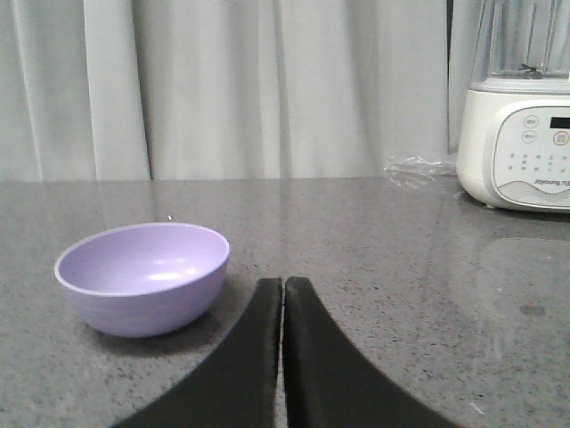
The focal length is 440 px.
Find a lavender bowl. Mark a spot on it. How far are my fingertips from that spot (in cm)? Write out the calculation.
Where the fingertips would meet: at (285, 310), depth ~ 12.0 cm
Lavender bowl: at (137, 280), depth ~ 39.9 cm
Ahead = object depth - fingertip depth = 39.9 - 12.0 = 27.9 cm
Right of the fingertips ~ -13.2 cm
Down from the fingertips ~ 4.2 cm
Distance = sqrt(ahead**2 + right**2 + down**2) = sqrt(27.9**2 + (-13.2)**2 + 4.2**2) = 31.1 cm
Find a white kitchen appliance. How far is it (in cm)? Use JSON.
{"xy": [513, 155], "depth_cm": 57.9}
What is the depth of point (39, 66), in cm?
73.1
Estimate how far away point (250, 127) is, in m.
0.799
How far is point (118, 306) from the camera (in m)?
0.298
